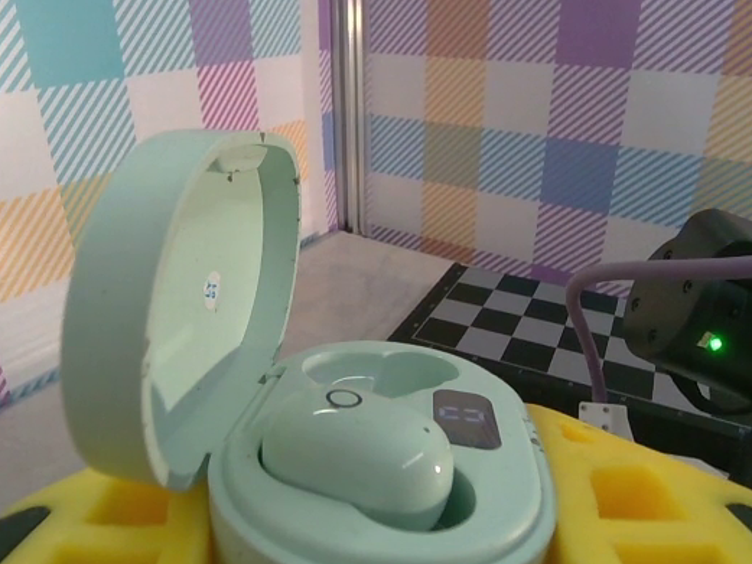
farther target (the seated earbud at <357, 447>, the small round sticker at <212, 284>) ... The small round sticker.
